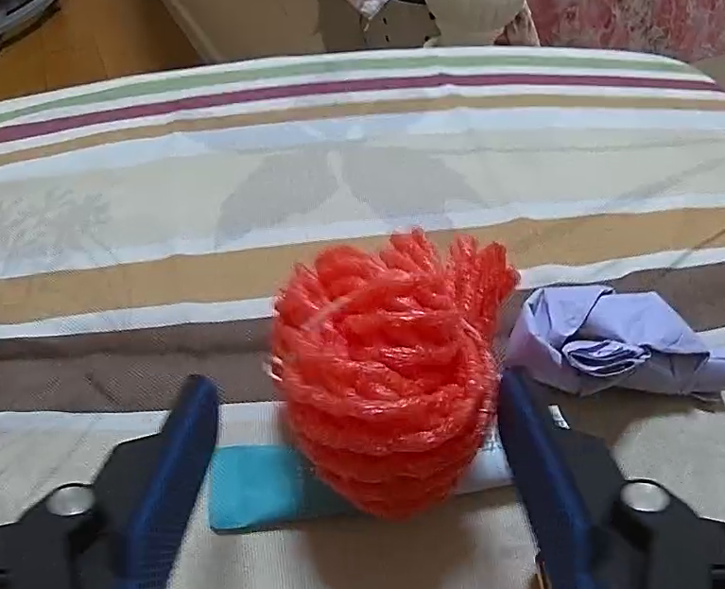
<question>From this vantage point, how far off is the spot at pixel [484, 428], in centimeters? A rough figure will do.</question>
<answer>Roughly 11 cm</answer>
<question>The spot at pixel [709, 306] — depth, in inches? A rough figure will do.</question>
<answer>Roughly 7 in</answer>
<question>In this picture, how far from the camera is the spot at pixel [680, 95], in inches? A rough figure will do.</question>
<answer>Roughly 11 in</answer>
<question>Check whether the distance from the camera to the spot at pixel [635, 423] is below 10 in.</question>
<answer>Yes</answer>
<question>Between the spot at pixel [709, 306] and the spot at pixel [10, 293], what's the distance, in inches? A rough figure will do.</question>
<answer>Roughly 10 in</answer>
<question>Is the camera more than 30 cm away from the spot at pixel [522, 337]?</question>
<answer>No</answer>
